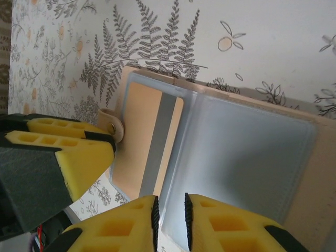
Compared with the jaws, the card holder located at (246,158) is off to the right.
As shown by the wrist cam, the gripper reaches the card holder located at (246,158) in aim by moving up.
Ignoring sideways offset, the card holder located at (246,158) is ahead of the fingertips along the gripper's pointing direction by 1.6 cm.
